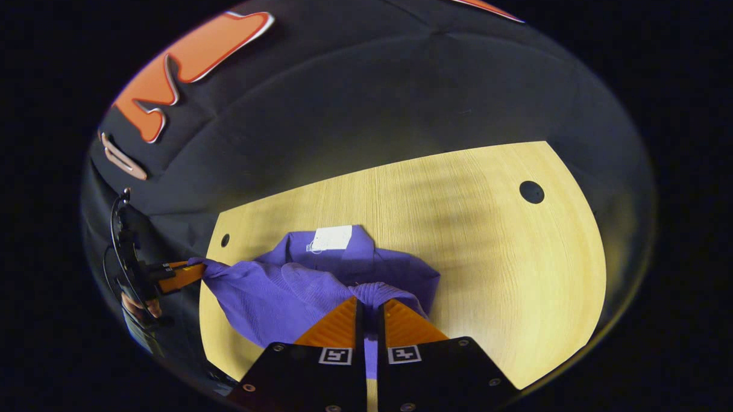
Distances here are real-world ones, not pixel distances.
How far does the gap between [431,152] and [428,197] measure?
121 mm

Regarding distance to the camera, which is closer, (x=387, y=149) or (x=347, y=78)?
(x=347, y=78)

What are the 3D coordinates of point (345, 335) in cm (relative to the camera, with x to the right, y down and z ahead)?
(-1.1, 7.8, 8.1)

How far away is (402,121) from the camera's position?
0.956ft

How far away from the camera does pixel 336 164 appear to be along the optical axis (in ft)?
1.357

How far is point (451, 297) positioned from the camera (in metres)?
0.242

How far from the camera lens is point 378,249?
0.325 metres

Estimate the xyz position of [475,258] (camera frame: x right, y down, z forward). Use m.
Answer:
(0.175, 0.092, 0.264)

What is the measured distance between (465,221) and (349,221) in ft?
0.735

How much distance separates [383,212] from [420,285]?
172 millimetres

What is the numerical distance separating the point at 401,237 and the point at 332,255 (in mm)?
133

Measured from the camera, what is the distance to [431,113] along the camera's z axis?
269mm

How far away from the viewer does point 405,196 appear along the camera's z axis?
38.2cm

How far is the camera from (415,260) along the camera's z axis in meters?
0.290

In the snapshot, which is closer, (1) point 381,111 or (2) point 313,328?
(2) point 313,328

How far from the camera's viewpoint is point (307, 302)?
0.153 meters

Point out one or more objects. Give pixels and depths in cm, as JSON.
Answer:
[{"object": "tag", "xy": [331, 238], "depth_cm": 36.9}, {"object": "garment", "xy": [289, 287], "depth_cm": 16.6}]
